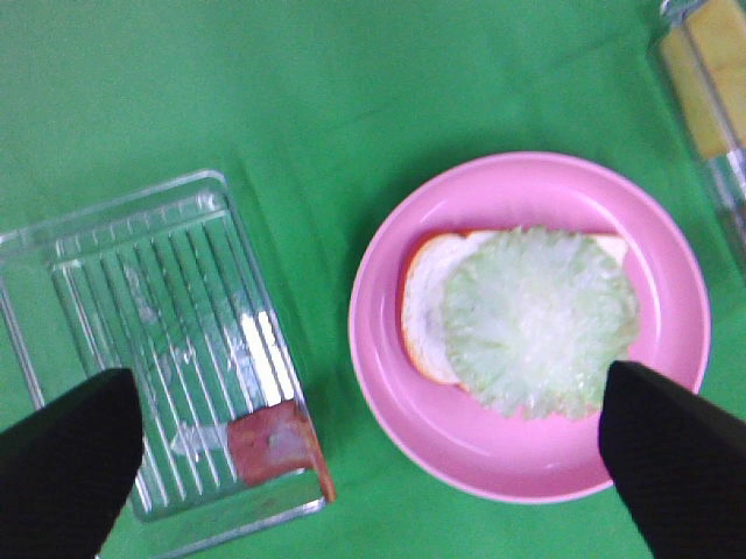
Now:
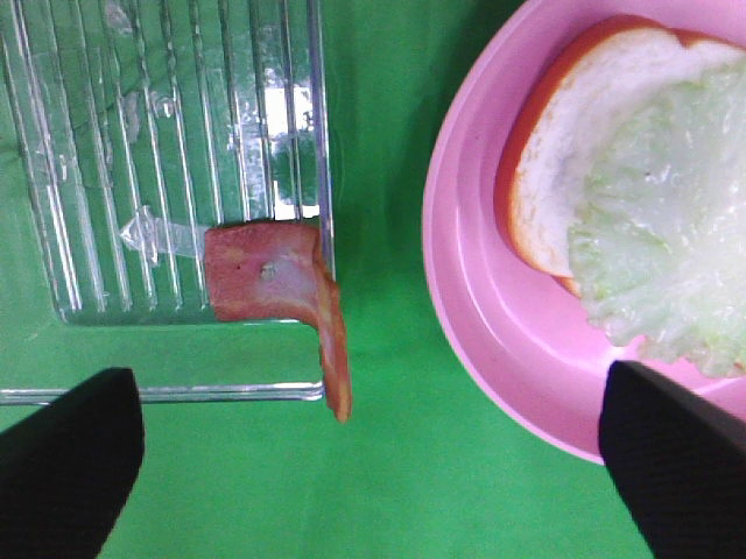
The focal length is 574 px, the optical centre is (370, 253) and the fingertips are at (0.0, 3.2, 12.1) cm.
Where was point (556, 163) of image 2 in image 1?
[423, 318]
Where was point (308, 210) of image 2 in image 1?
[287, 393]
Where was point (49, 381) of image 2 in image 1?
out of view
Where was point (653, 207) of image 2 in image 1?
[485, 327]
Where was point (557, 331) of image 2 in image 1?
[474, 421]
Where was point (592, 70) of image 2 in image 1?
[421, 264]
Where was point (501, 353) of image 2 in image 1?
[443, 448]
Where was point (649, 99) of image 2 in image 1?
[456, 270]
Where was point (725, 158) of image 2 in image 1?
[513, 288]
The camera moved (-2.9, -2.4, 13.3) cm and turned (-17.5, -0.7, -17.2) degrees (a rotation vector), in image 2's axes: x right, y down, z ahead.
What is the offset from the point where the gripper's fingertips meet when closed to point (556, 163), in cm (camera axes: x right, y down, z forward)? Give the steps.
In image 1: (423, 318)
Lens distortion: small
With the camera's turn undone = (423, 318) rotated by (17.5, 0.7, 17.2) degrees = (435, 158)
Parallax in x = 435 - 556 = -121 px
Pixels from centre = 435 - 370 = 65 px
Depth = (focal length * move right - pixels from centre * move ahead) / parallax = (574 * (-2.9) - 65 * 13.3) / (-121) = (-1664.6 - 864.5) / (-121) = -2529.1 / (-121) = 20.9 cm
Right of the camera = (x - centre x) * depth / focal length = (556 - 370) * 20.9 / 574 = 6.8 cm
Down from the camera = (y - centre y) * depth / focal length = (163 - 253) * 20.9 / 574 = -3.3 cm
Offset = (right, down, depth) - fingertips = (6.8, -3.3, 20.9) - (0.0, 3.2, 12.1) = (6.8, -6.5, 8.8) cm
Between the fingers? no
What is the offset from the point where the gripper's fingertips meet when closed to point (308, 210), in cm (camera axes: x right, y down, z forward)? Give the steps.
In image 1: (287, 393)
Lens distortion: small
With the camera's turn undone = (287, 393) rotated by (17.5, 0.7, 17.2) degrees = (285, 188)
Parallax in x = 285 - 308 = -23 px
Pixels from centre = 285 - 370 = -85 px
Depth = (focal length * move right - pixels from centre * move ahead) / parallax = (574 * (-2.9) - (-85) * 13.3) / (-23) = (-1664.6 - (-1130.5)) / (-23) = -534.1 / (-23) = 23.2 cm
Right of the camera = (x - centre x) * depth / focal length = (308 - 370) * 23.2 / 574 = -2.5 cm
Down from the camera = (y - centre y) * depth / focal length = (210 - 253) * 23.2 / 574 = -1.7 cm
Offset = (right, down, depth) - fingertips = (-2.5, -1.7, 23.2) - (0.0, 3.2, 12.1) = (-2.5, -4.9, 11.1) cm
Between the fingers? no
